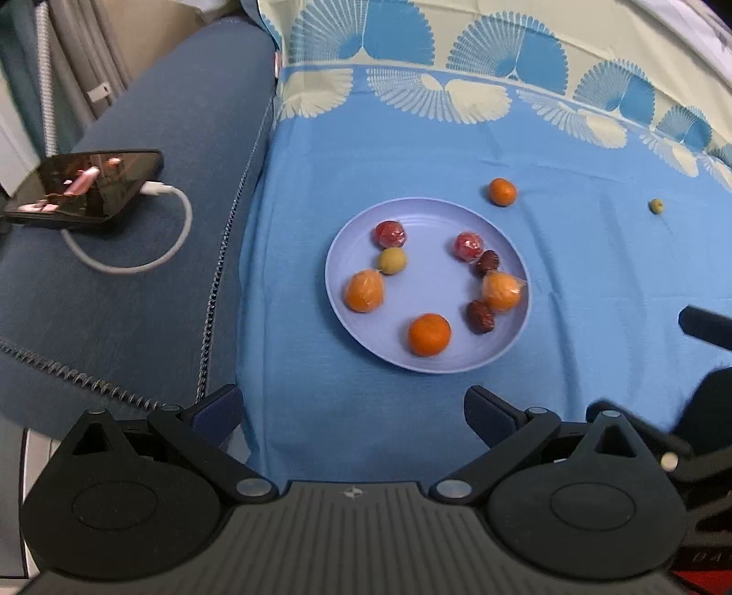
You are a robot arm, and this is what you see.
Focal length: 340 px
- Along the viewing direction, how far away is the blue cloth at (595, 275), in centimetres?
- 33.8cm
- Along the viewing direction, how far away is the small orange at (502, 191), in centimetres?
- 38.6cm
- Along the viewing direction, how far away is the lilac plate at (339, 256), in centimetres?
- 33.3cm
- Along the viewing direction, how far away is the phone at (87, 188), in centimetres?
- 18.0cm
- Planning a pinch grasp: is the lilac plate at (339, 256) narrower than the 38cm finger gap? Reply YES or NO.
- YES
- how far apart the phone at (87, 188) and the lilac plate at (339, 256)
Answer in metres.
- 0.239m
